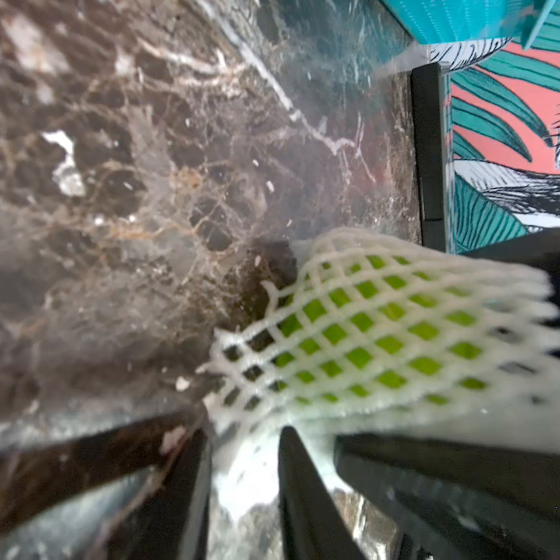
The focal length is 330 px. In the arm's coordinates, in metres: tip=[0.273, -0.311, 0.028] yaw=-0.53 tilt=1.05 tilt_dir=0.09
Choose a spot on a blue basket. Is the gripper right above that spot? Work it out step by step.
Blue basket: at (448, 8)
Going straight down, the gripper lands at: (211, 433)
Gap right in the picture ~ 0.223 m
Gap up in the picture ~ 0.249 m
Picture right, in the arm's axes = (cos(yaw), sin(yaw)) = (cos(-0.53), sin(-0.53)) = (0.863, -0.506)
Picture up, in the arm's axes = (-sin(yaw), cos(yaw)) = (0.506, 0.863)
Move = gap right * picture right + gap up * picture up = 0.223 * (0.863, -0.506) + 0.249 * (0.506, 0.863) = (0.318, 0.102) m
New position = tip + move = (0.273, -0.311) + (0.318, 0.102) = (0.591, -0.209) m
Length of the move = sqrt(0.318**2 + 0.102**2) = 0.334 m
Lined up (within 0.02 m)? 0.334 >= 0.02, so no
